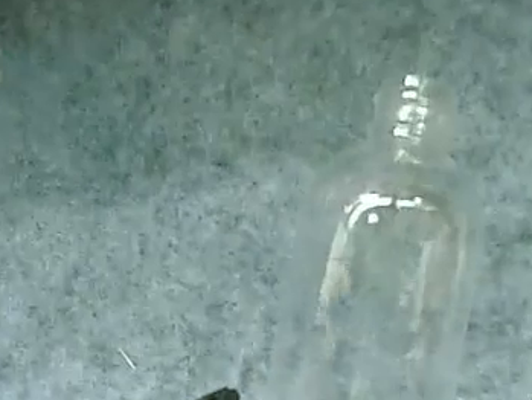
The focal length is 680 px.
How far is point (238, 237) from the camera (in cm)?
19.0
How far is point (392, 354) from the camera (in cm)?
17.4
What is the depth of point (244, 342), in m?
0.19
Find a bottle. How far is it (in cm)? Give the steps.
Pixel: (374, 309)
Edge pixels: (279, 325), (460, 353)
Size in pixels = sqrt((460 - 279)**2 + (353 - 325)**2) = 183 px
Physical size ~ 4.8 cm
Distance = focal length * physical size / size in pixels = 680 * 4.8 / 183 = 17.8 cm
